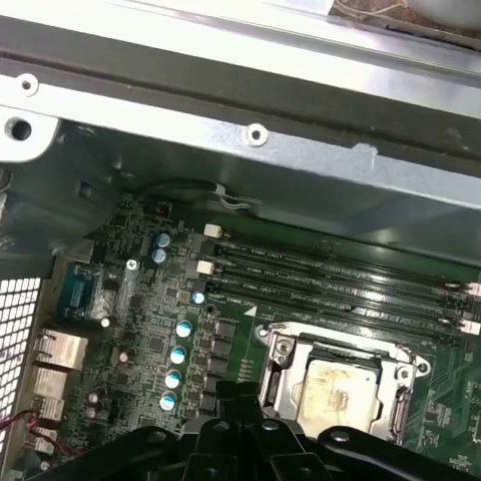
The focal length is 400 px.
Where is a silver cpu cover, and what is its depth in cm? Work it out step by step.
Location: (329, 378)
Edge pixels: (265, 371), (408, 402)
Size in the image = sqrt((408 - 265)^2 + (402 - 371)^2) = 146 px
True size: about 8.2 cm
Depth = focal length * true size / size in the image = 400 * 8.2 / 146 = 22.5 cm
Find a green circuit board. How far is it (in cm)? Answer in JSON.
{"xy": [469, 418], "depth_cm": 22.6}
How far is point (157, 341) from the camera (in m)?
0.228
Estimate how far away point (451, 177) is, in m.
0.082
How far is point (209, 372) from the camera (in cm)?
22.6
